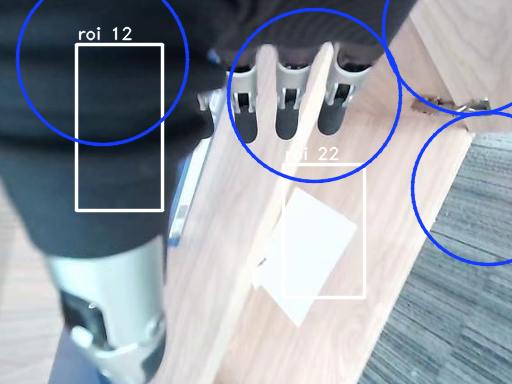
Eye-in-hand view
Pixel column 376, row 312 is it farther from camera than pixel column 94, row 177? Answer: yes
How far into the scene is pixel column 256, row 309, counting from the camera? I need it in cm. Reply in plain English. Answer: The camera depth at pixel column 256, row 309 is 61.5 cm.
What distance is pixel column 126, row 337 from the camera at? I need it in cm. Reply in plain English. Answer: As far as I can tell, pixel column 126, row 337 is 8.1 cm from the camera.
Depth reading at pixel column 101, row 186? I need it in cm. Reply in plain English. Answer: The depth of pixel column 101, row 186 is 6.2 cm.
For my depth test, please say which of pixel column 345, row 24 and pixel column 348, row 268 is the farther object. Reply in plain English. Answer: When pixel column 345, row 24 and pixel column 348, row 268 are compared by camera distance, the farther is pixel column 348, row 268.
